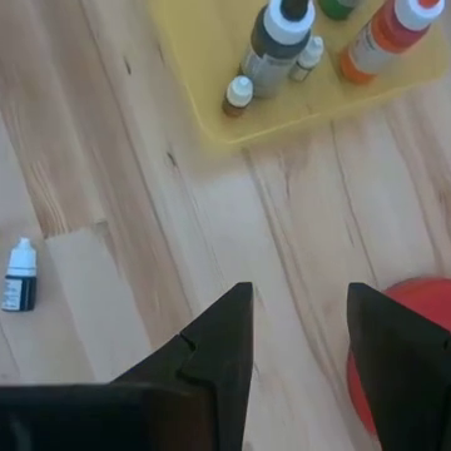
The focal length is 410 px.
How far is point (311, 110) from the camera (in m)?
0.332
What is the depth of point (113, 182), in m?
0.296
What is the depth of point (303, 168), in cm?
32.8
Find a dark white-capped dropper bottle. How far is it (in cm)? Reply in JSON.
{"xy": [262, 68], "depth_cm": 26.8}
